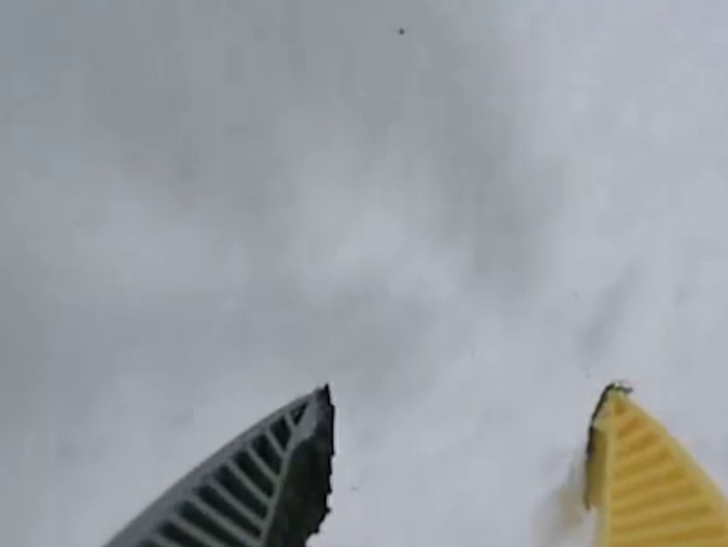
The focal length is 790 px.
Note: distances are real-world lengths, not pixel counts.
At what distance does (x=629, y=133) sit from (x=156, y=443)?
107mm

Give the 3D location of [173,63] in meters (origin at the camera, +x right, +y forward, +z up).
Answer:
(-0.033, 0.139, 0.036)

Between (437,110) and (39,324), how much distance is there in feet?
0.271

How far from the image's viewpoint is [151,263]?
0.146 metres

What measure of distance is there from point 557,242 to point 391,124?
0.038m

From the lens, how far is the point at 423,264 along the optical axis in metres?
0.148

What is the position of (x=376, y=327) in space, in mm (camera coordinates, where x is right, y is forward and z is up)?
(2, 150, -10)

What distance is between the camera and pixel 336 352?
0.151 metres

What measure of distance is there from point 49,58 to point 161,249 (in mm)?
37

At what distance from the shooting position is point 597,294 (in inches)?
5.92

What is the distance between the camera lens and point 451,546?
0.526 feet

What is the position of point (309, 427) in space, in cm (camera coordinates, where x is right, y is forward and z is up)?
(-0.8, 12.1, -2.4)

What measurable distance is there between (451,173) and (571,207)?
0.024m

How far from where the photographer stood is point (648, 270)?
150mm

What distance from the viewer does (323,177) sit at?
5.66 inches

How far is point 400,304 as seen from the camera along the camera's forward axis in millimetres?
149

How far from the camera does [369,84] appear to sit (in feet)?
0.462
